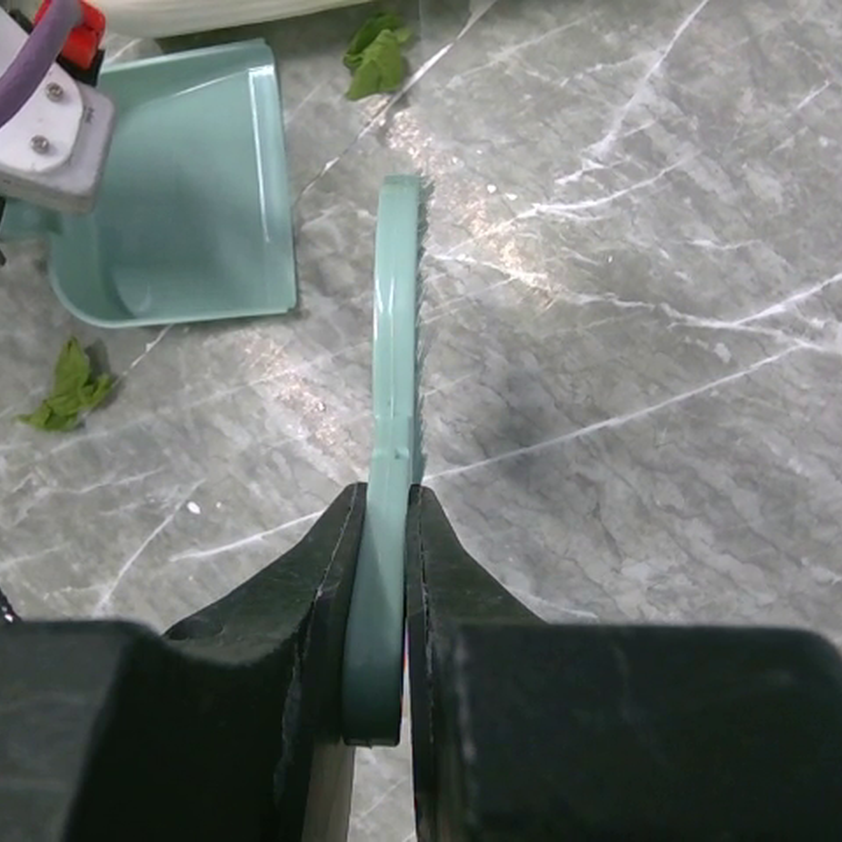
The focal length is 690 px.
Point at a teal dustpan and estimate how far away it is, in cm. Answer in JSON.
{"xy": [183, 241], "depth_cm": 37.6}
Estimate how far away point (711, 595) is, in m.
0.310
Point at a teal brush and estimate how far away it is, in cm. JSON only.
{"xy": [393, 472], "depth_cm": 14.4}
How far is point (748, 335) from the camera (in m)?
0.306
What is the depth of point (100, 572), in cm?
38.9
